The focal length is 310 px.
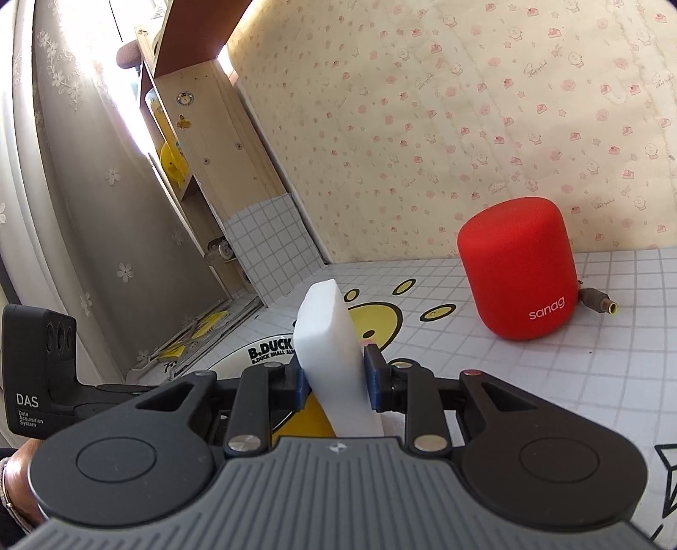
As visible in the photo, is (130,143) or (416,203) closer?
(416,203)

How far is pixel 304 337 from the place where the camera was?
106 mm

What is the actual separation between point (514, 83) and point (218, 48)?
48.9 centimetres

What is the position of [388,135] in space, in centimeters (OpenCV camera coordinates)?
(5.4, -15.7, 32.7)

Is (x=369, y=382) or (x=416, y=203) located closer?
(x=369, y=382)

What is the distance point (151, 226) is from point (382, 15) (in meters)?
0.570

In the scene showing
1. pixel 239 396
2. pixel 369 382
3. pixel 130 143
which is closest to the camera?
pixel 239 396

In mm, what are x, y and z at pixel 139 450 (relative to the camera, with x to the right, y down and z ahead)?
(-41, 35, 48)

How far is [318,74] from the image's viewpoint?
334mm

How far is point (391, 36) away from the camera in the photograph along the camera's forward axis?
240mm

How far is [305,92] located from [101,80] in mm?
543

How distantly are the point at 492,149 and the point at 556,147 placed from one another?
63 millimetres

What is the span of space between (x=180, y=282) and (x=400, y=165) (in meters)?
0.518

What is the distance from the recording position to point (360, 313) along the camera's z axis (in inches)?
13.76

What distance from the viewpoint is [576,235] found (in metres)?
0.232

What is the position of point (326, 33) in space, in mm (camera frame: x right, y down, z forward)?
(-15, -283, 289)

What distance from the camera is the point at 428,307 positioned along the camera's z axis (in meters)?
0.295

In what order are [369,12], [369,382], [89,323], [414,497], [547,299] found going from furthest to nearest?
[89,323]
[369,12]
[547,299]
[369,382]
[414,497]

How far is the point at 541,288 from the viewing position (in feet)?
0.532

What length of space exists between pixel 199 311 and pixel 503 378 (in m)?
0.635

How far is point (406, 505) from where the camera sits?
4.1 centimetres

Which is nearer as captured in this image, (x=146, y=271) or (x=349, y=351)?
(x=349, y=351)

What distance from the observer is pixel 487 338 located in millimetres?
213
